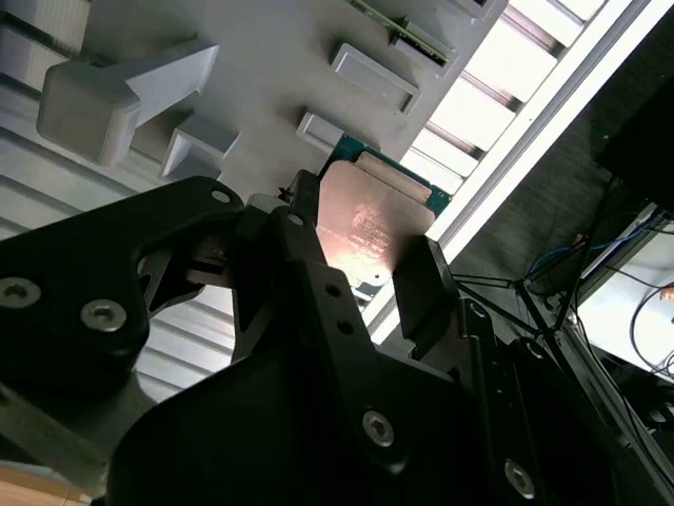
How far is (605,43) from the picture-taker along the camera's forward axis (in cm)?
26.2

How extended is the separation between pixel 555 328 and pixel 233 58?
1.030m

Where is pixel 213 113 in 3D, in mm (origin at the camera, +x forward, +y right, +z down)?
(284, -83, -94)

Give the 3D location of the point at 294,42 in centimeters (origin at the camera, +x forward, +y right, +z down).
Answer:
(25.9, -2.5, -13.0)

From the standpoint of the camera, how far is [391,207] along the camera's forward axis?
0.479 feet

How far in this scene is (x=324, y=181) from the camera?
14.0 cm

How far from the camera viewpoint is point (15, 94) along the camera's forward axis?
0.940 feet

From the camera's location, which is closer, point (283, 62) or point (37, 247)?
point (37, 247)

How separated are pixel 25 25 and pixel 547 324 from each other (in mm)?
1140

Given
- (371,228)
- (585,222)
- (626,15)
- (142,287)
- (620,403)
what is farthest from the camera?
(585,222)

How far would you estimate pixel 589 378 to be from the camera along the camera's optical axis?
3.557ft

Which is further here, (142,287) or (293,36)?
(293,36)

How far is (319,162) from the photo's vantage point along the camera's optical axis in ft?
0.986

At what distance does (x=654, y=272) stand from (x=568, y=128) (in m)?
0.500

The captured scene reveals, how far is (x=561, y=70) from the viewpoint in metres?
0.270

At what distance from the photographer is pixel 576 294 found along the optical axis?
123.7 centimetres

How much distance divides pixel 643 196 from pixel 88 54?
1.134 meters

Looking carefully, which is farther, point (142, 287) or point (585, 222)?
point (585, 222)

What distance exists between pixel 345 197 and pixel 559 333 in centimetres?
107.4

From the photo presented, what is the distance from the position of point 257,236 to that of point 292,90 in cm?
19.7

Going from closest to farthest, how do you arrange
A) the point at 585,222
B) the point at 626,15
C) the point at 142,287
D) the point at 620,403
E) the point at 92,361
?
the point at 92,361 < the point at 142,287 < the point at 626,15 < the point at 620,403 < the point at 585,222

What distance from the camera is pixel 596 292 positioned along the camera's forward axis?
123.8cm

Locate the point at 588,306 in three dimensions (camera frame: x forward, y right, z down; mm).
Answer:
(1266, 773, 169)
